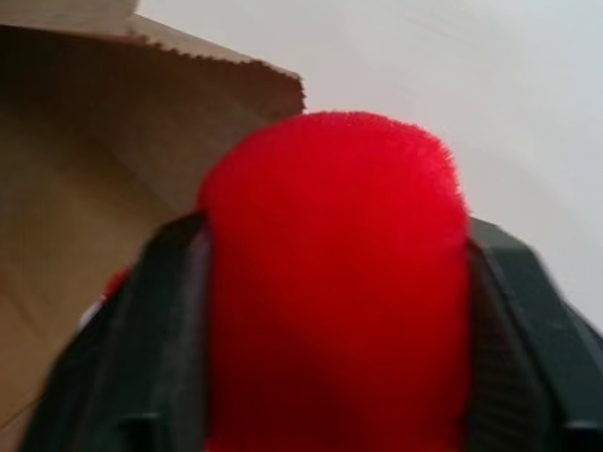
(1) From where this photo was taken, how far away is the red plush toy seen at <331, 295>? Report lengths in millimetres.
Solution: 71mm
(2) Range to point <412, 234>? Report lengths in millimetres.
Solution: 73mm
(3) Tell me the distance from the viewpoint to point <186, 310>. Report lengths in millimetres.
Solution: 67mm
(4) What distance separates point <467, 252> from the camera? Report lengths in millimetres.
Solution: 77mm
